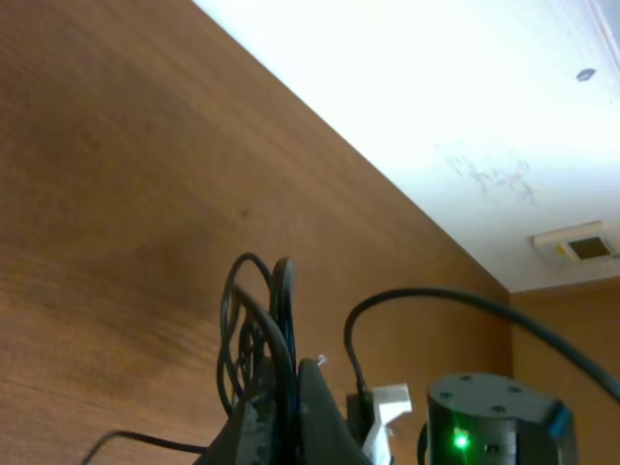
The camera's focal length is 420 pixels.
**Question:** What depth would a depth sensor at the camera report for the surface at (474, 79), in centimeters? A rough figure will do. Tell me briefly.
**Answer:** From the lens, the surface at (474, 79) is about 57 cm away.

**Question:** What depth would a depth sensor at the camera report for the surface at (231, 326), in centimeters? A rough figure will do. Tell me briefly.
**Answer:** From the lens, the surface at (231, 326) is about 46 cm away.

**Question:** What depth would a depth sensor at the camera report for the surface at (199, 154), in centimeters? A rough figure will do. Tell me briefly.
**Answer:** From the lens, the surface at (199, 154) is about 49 cm away.

**Question:** What depth would a depth sensor at the camera report for the surface at (354, 74), in centimeters? A rough figure will do. Tell me briefly.
**Answer:** From the lens, the surface at (354, 74) is about 60 cm away.

**Question:** What depth would a depth sensor at the camera report for the surface at (367, 275), in centimeters? A rough figure will do. Tell me briefly.
**Answer:** From the lens, the surface at (367, 275) is about 66 cm away.

**Question:** What depth would a depth sensor at the camera report for the surface at (289, 107), in centimeters? A rough figure will do. Tell me briefly.
**Answer:** From the lens, the surface at (289, 107) is about 63 cm away.

**Question:** The surface at (590, 47) — depth, in centimeters? A rough figure will do. Tell me briefly.
**Answer:** The surface at (590, 47) sits 51 cm from the camera.

